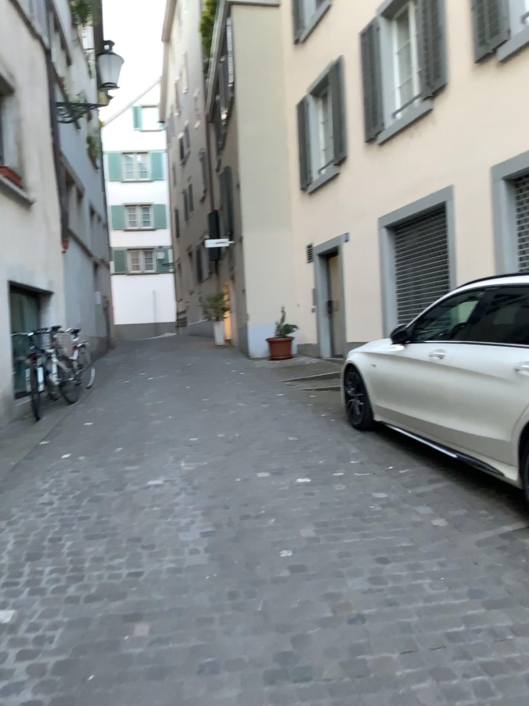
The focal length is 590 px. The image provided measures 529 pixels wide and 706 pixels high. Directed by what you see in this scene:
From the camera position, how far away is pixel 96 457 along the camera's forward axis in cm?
494

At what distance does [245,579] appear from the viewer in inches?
111

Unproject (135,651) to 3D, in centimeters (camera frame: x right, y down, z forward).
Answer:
(-50, 119, 228)

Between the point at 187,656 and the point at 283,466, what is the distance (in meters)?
2.45

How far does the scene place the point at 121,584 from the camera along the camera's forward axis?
9.16 ft

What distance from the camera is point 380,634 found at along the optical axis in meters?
2.36

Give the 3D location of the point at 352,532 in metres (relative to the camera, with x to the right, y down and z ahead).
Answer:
(0.51, 1.06, 3.34)

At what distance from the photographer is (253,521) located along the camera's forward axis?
11.6ft

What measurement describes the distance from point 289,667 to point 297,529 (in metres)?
1.24

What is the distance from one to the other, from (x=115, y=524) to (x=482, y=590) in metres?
2.06

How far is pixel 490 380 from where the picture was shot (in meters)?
3.62

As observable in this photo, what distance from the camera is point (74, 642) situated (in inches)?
92.3

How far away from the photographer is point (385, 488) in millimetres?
4035

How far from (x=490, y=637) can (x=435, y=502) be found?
56.8 inches

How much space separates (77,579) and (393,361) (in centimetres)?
299

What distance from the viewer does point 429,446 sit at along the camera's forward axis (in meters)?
4.48

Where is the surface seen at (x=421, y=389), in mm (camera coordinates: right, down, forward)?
(1194, 329, 4422)
